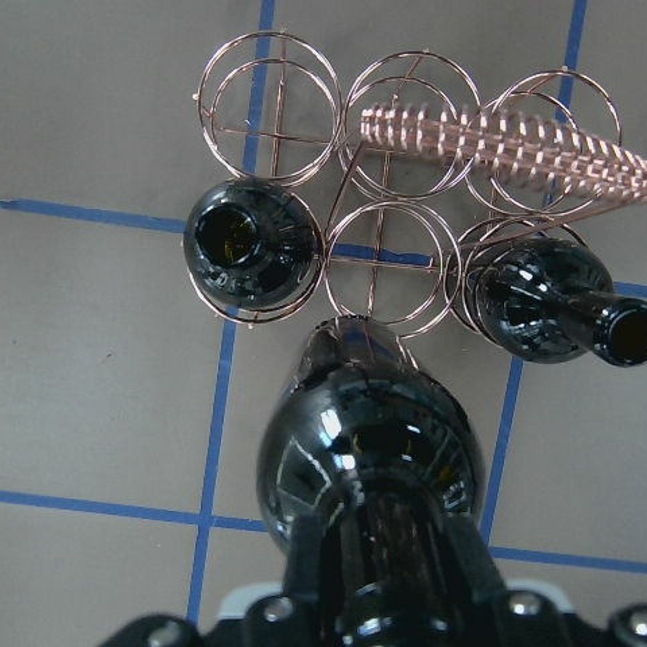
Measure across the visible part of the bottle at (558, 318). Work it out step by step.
Actual size ≈ 6.5 cm
Edges: (524, 357), (604, 266)
Size in the image = sqrt((604 - 524)^2 + (357 - 266)^2) = 121 px
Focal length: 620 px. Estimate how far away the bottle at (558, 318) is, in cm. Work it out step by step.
Distance from the camera = focal length * actual size / size in the image = 620 * 6.5 / 121 = 33.3 cm
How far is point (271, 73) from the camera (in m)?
0.47
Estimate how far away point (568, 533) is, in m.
0.54
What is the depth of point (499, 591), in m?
0.12
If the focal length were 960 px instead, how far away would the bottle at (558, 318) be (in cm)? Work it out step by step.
Distance from the camera = focal length * actual size / size in the image = 960 * 6.5 / 121 = 51.6 cm
